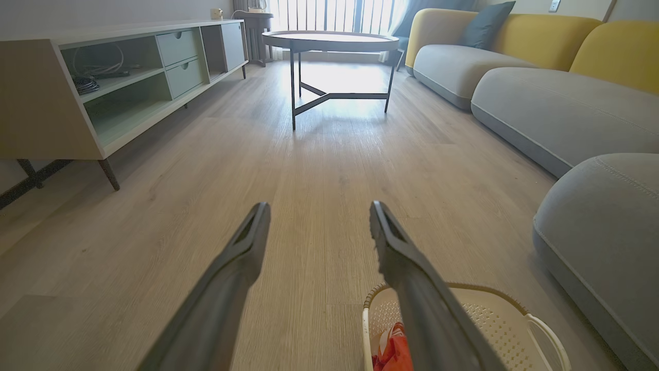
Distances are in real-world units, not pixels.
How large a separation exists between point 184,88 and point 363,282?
1.344 meters

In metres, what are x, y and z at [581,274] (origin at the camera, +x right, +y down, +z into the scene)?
(0.551, 0.210, 0.521)

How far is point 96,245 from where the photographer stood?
732 mm

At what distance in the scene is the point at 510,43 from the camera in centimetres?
198.7

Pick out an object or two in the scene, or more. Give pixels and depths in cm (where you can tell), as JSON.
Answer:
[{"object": "window", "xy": [334, 12]}, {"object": "floor", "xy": [340, 78], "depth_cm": 252.0}, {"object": "table", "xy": [330, 40], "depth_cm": 120.1}]

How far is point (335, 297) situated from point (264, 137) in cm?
97.4

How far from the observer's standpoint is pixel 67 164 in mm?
1100

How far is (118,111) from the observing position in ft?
3.697

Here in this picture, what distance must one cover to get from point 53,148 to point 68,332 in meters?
0.621

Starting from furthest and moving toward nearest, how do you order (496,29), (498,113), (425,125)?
(496,29), (425,125), (498,113)

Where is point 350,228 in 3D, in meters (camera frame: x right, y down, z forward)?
(0.074, 0.160, 0.809)

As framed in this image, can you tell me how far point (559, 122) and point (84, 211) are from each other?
6.056ft

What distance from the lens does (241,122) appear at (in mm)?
1527

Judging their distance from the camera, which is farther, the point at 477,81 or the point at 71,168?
the point at 477,81

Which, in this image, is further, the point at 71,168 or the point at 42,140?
the point at 71,168

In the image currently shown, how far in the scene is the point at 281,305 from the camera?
59.0 cm

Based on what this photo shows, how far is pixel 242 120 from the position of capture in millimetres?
1556

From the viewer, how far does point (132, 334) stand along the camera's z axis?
20.87 inches
